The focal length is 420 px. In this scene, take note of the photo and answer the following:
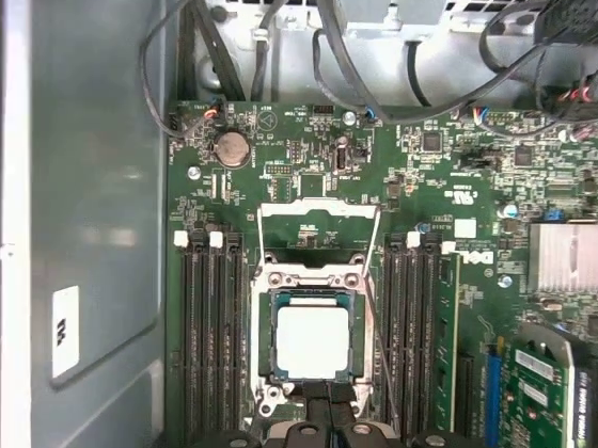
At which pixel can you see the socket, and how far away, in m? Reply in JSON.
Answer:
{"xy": [265, 299], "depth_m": 0.262}

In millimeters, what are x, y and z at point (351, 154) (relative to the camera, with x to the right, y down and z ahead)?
(33, -43, 263)

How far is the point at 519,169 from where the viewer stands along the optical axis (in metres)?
0.264

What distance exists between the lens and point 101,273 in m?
0.182

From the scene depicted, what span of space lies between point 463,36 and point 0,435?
1.021 feet

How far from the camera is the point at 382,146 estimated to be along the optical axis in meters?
0.264

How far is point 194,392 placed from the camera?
0.862 feet

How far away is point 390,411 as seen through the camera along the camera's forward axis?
260 millimetres

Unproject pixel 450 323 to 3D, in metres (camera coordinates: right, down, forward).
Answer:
(0.086, 0.057, 0.236)

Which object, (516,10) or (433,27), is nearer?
(433,27)

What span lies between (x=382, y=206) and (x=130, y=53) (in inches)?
6.39

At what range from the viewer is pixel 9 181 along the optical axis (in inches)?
4.48

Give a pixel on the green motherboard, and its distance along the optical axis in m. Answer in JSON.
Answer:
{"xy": [285, 170], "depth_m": 0.263}

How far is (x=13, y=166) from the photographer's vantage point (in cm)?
11.4

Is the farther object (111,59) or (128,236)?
(128,236)

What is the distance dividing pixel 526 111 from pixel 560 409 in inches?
6.90

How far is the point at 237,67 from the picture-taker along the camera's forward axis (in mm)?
280

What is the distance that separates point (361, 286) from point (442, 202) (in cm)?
7.4

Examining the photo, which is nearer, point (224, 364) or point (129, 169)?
point (129, 169)
